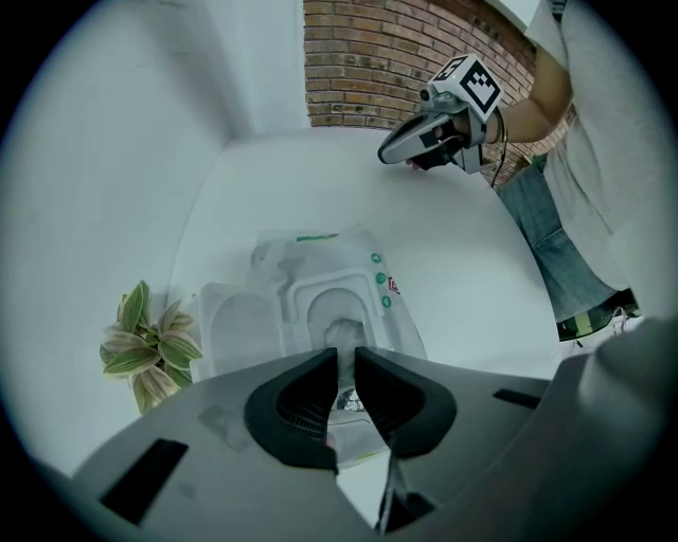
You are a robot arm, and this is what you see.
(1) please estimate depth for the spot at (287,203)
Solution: Roughly 7.0in.
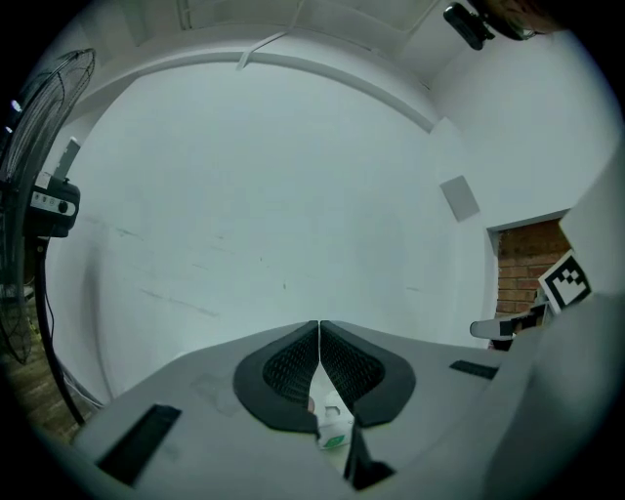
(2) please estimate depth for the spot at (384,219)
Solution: Roughly 18.8in.
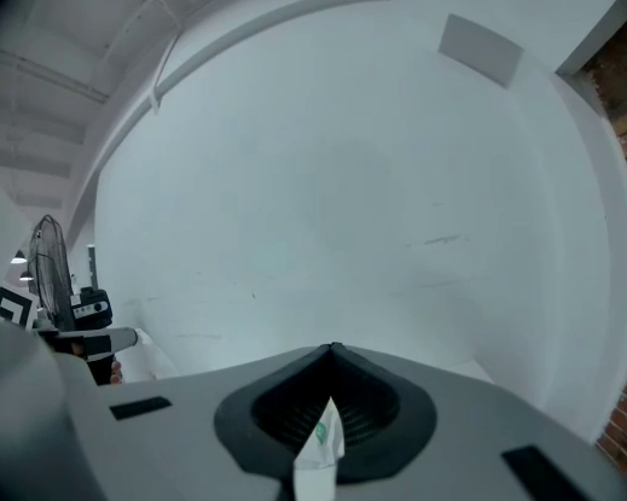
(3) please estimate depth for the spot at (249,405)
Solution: Roughly 2.0in.
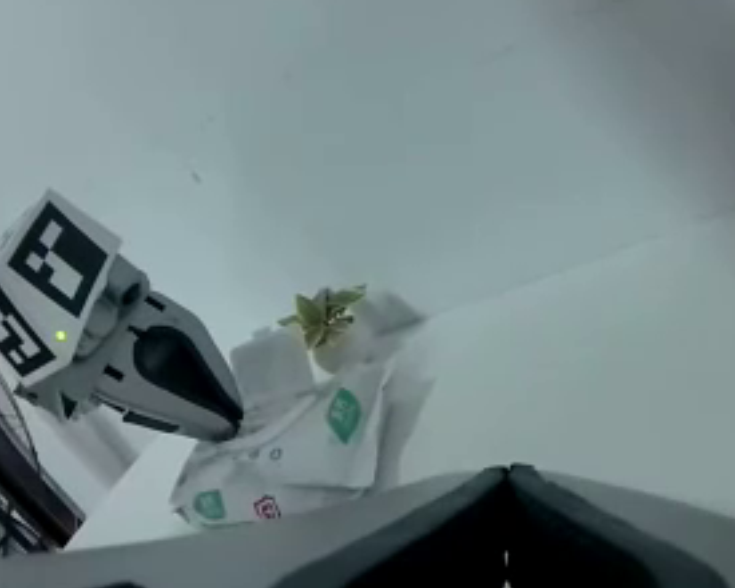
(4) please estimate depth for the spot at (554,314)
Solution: Roughly 11.3in.
